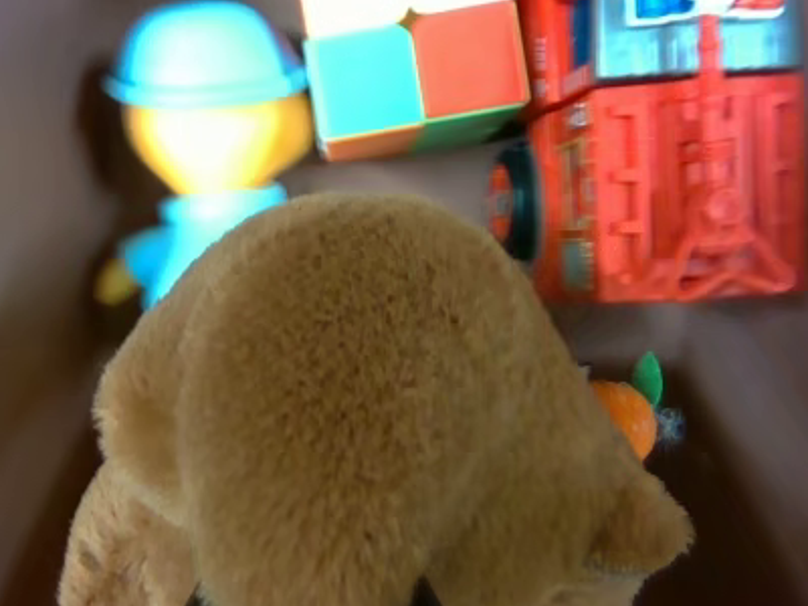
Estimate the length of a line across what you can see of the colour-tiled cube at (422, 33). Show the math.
Real span ~ 5.1 cm
Edge pixels: (306, 51), (518, 20)
Span in the image = sqrt((518 - 306)**2 + (51 - 20)**2) = 214 px
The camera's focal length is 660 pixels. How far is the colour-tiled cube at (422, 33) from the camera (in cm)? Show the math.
Depth = focal length * real span / span in the image = 660 * 5.1 / 214 = 15.7 cm
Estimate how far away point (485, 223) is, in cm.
20.8
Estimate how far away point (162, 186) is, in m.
0.211
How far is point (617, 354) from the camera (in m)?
0.206
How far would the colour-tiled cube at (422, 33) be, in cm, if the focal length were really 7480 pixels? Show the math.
Depth = focal length * real span / span in the image = 7480 * 5.1 / 214 = 178.3 cm
